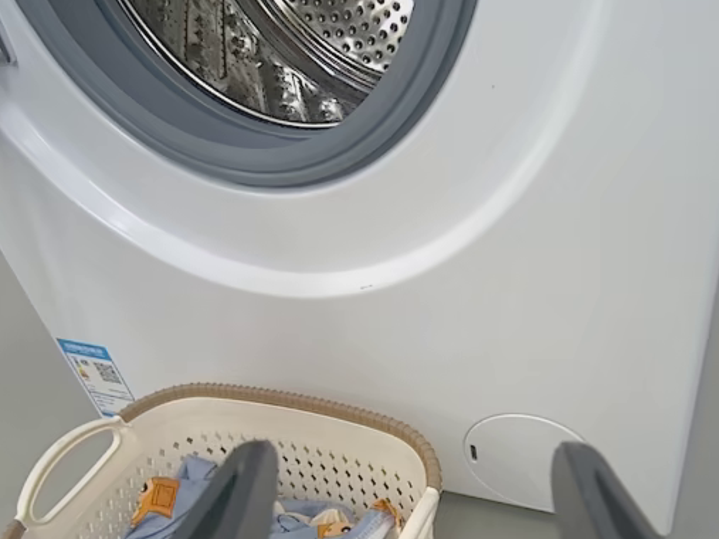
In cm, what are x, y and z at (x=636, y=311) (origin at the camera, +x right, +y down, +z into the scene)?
(15.1, 2.3, 37.6)

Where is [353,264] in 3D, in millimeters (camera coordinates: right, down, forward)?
(-3, -2, 468)

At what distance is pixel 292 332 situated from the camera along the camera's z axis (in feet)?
1.66

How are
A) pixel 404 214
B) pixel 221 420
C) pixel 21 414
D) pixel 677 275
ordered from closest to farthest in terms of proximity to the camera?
pixel 677 275
pixel 404 214
pixel 221 420
pixel 21 414

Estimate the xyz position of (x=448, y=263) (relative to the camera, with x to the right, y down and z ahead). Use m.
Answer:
(0.053, -0.003, 0.416)

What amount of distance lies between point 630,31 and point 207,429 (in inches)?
16.22

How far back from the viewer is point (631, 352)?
0.39 metres

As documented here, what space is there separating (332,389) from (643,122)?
11.54 inches

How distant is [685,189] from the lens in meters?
0.33

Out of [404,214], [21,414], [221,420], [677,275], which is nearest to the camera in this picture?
[677,275]

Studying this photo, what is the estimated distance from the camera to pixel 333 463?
51.2 centimetres

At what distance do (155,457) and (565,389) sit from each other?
32.3cm

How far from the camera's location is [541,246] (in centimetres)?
38.2

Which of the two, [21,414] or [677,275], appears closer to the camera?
[677,275]

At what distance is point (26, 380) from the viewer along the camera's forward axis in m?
0.83

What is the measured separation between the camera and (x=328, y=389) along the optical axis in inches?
20.61

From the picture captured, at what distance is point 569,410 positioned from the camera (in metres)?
0.43

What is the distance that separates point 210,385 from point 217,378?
0.04 metres

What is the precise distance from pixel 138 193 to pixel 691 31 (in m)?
0.37

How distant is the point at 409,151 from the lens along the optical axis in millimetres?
411

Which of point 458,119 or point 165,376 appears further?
point 165,376

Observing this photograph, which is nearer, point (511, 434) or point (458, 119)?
point (458, 119)

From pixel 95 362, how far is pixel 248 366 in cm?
18.6
